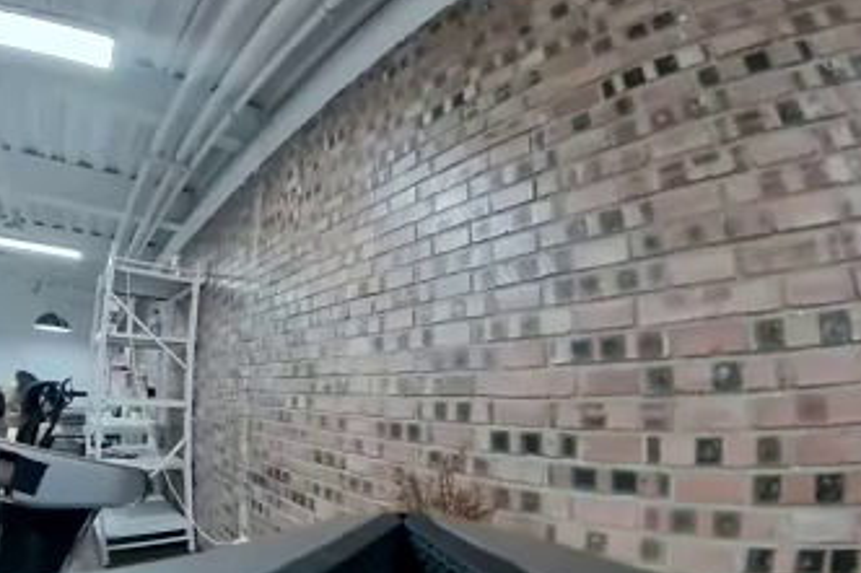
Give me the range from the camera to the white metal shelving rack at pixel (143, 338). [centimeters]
213.9 centimetres.
